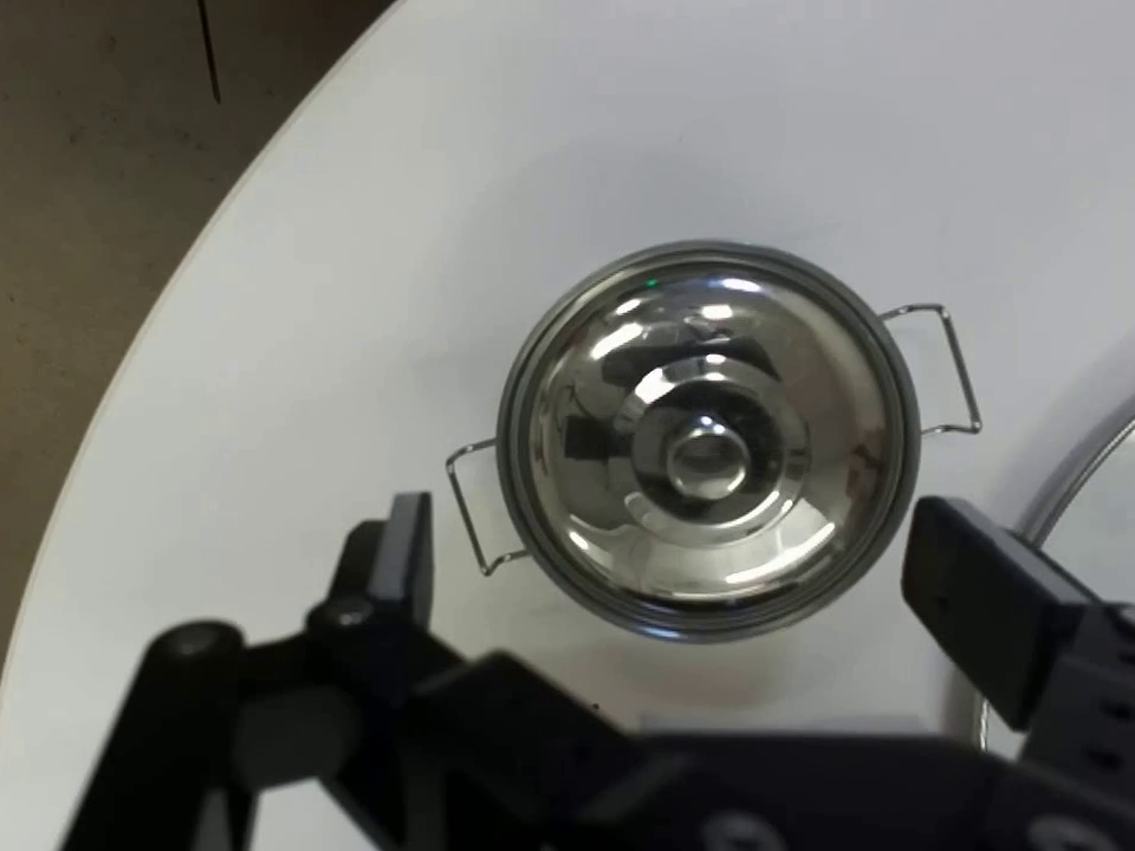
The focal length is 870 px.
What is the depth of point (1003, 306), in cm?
23.2
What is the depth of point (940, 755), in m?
0.094
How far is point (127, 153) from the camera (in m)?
1.016
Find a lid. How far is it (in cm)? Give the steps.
Pixel: (709, 415)
Edges: (501, 418), (914, 464)
Size in the image = sqrt((914 - 501)**2 + (464 - 418)**2) = 416 px
Real size ~ 9.6 cm
Depth = focal length * real size / size in the image = 870 * 9.6 / 416 = 20.1 cm
